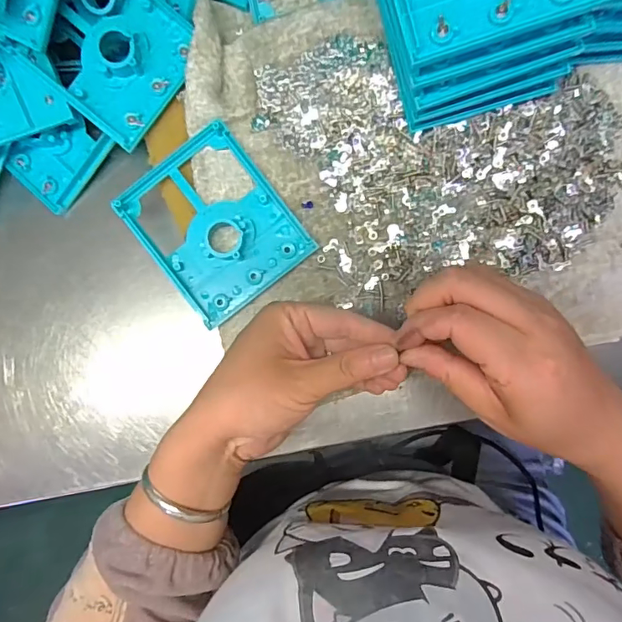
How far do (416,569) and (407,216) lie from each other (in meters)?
0.23

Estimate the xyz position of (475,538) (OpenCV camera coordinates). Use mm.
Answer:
(87, 120, 249)

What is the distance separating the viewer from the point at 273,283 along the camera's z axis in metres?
0.34

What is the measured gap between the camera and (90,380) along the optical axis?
1.216 feet

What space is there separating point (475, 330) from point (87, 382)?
29.3 cm

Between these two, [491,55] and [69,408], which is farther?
[69,408]

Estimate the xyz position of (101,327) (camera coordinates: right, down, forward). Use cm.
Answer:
(-16.4, 1.3, 37.4)

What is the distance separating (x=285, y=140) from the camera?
1.153ft

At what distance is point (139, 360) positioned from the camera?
373 millimetres

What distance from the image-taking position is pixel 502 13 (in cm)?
25.1

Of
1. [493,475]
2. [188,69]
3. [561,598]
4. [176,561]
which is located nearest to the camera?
[561,598]

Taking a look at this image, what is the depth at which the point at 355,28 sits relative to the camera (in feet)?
1.13

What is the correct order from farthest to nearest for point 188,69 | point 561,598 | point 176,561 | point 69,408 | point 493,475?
point 493,475
point 69,408
point 188,69
point 176,561
point 561,598

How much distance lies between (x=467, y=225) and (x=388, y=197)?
61mm

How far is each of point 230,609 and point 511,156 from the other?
33.1 cm

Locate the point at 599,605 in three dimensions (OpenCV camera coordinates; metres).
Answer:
(0.131, 0.134, 0.213)

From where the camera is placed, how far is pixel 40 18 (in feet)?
1.05

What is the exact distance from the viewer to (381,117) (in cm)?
34.3

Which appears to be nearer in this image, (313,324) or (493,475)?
(313,324)

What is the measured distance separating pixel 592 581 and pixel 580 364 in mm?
106

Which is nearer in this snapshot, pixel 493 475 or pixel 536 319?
pixel 536 319

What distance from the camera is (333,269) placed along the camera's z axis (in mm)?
347

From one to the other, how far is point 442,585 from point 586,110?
1.063 feet
